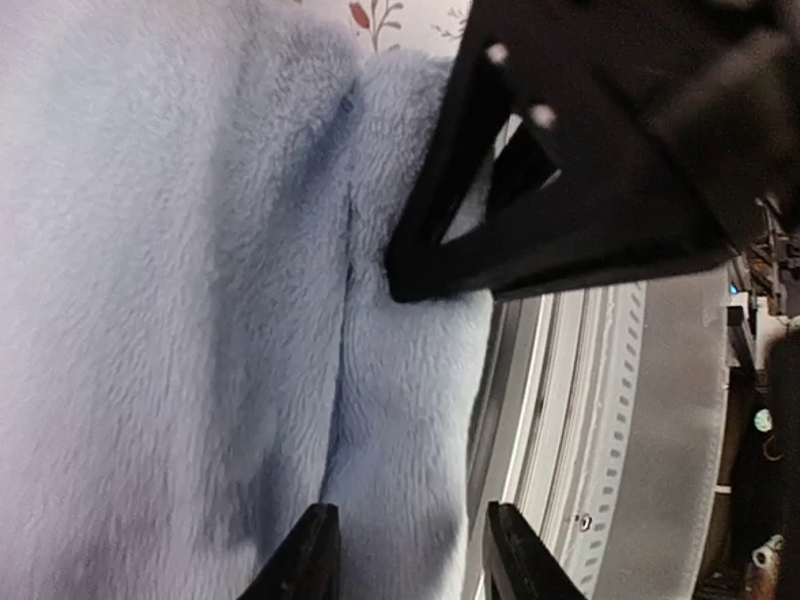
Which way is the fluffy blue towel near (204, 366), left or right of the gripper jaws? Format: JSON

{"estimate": "left"}

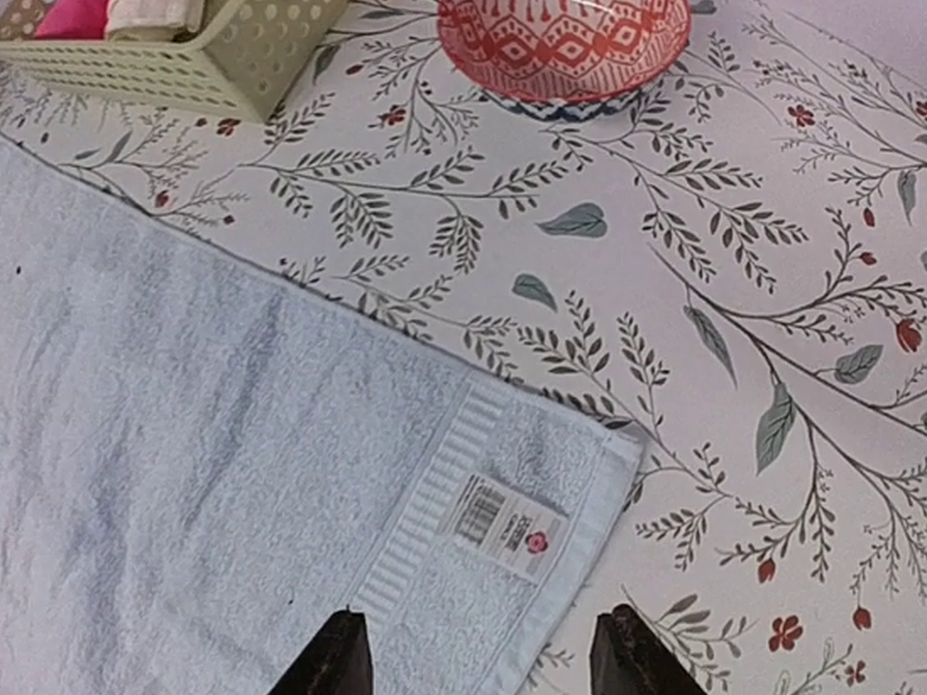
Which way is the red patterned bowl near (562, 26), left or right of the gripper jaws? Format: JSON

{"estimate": "right"}

